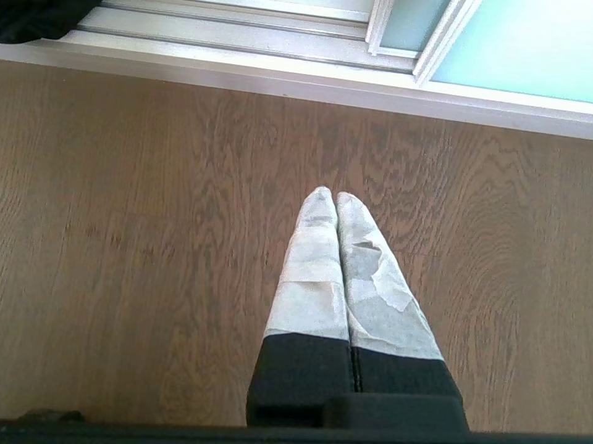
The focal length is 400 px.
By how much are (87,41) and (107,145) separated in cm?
15.5

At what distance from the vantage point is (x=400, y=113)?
651 millimetres

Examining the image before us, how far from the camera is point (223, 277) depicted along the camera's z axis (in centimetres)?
62.3

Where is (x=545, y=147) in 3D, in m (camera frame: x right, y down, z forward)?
(0.415, -0.124, 0.653)

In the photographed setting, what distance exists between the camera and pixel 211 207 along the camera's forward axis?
634 millimetres

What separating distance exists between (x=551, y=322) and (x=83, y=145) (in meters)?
0.81

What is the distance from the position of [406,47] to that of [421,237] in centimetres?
28.7

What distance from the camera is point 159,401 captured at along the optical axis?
23.66 inches

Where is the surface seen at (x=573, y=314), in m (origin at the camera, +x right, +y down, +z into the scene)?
(0.453, 0.152, 0.638)

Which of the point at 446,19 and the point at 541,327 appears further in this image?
the point at 541,327

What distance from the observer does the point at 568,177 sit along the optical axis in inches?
25.68

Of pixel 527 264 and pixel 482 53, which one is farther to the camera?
pixel 527 264

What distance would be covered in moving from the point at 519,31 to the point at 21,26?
24.77 inches

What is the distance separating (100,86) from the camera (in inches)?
25.68

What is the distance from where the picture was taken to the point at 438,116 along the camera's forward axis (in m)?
0.64

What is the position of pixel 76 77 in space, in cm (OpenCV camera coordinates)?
(-36.6, -24.1, 65.4)

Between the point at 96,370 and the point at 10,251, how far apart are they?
235mm

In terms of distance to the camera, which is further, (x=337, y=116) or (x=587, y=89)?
(x=337, y=116)

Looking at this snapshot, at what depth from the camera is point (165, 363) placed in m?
0.61

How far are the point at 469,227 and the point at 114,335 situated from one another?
1.932 ft

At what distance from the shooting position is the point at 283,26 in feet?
1.93
